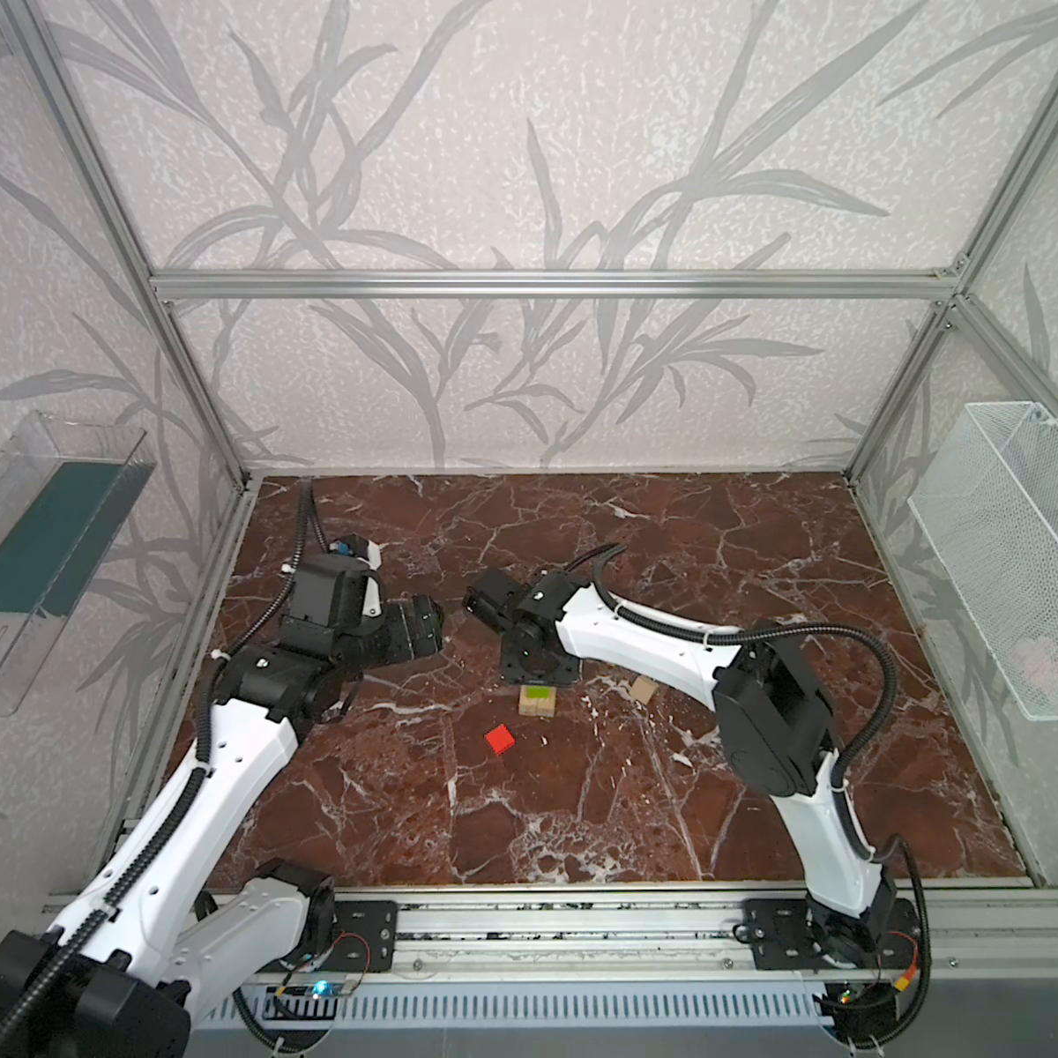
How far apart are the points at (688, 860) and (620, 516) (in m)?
0.573
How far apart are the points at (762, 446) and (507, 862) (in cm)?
87.7
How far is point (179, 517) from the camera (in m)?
1.092
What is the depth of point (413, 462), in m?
1.271
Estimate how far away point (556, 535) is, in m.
1.145
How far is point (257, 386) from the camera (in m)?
1.127
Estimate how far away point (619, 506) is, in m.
1.196
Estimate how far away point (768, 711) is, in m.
0.524
